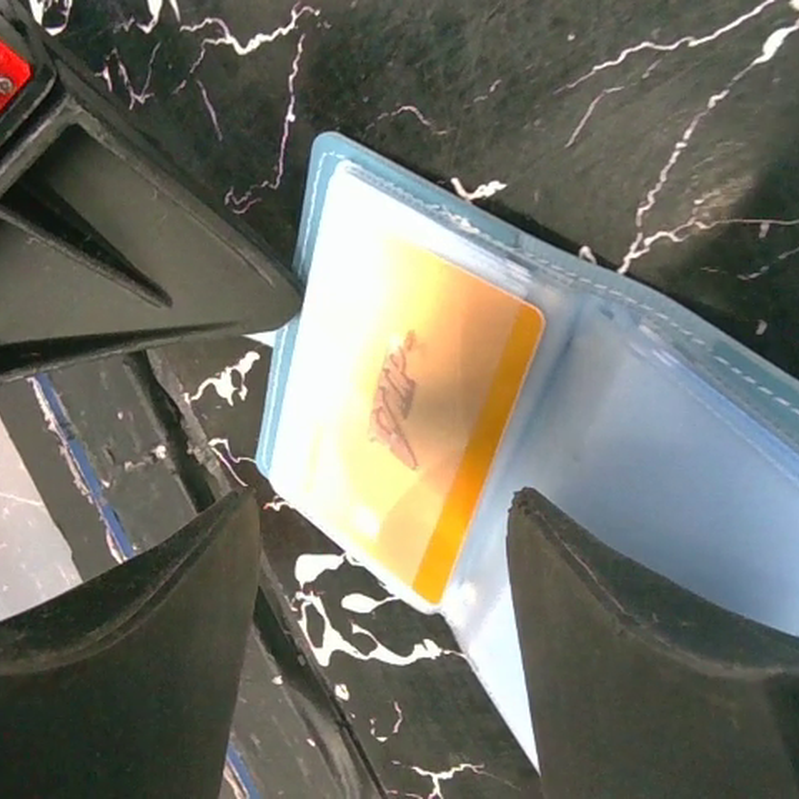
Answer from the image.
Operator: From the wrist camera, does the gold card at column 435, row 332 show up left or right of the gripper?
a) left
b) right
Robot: b) right
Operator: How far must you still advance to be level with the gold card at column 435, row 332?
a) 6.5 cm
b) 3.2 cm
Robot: b) 3.2 cm
